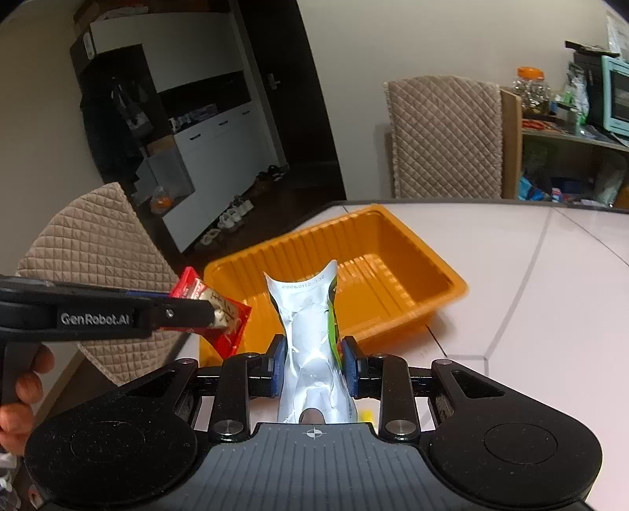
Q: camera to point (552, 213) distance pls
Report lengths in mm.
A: Around 415 millimeters.
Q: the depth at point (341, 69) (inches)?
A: Depth: 42.3 inches.
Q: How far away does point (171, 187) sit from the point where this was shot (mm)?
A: Around 2082 millimeters.
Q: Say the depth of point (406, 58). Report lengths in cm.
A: It's roughly 94.1 centimeters from the lens.
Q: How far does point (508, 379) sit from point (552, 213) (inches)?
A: I'd say 15.1 inches.
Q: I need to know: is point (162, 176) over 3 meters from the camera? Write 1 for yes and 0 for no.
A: 0
